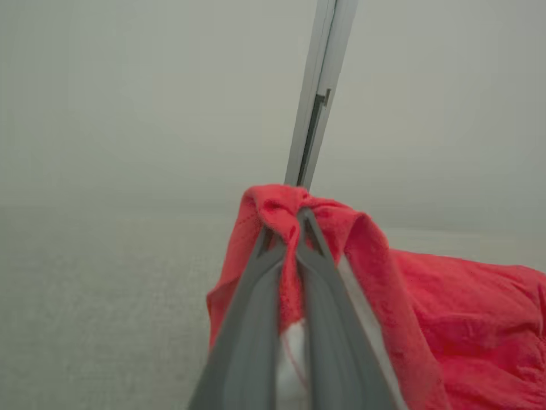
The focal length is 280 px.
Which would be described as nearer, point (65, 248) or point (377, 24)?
point (65, 248)

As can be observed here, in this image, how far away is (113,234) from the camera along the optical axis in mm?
314

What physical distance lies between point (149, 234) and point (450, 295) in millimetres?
292

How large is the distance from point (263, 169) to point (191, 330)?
0.44 meters

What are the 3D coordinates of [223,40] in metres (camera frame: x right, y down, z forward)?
(-0.085, -0.287, 0.479)

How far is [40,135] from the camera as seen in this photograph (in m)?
0.55

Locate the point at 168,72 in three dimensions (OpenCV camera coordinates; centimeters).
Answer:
(-18.5, -23.7, 50.0)

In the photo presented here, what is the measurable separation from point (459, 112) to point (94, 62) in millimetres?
721

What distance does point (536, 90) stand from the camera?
21.40 inches

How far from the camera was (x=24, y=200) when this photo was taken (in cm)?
62.0

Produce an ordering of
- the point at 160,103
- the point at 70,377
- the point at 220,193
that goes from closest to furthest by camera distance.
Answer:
the point at 70,377 → the point at 160,103 → the point at 220,193

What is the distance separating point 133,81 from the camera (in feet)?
1.65

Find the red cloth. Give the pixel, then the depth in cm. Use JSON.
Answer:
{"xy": [446, 308], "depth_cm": 16.8}

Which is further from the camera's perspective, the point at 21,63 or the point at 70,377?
the point at 21,63

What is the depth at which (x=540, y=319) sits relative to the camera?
17.7 centimetres

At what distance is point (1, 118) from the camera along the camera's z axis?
524 mm

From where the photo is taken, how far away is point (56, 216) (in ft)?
1.10

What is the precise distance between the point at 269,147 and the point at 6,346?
0.48 meters
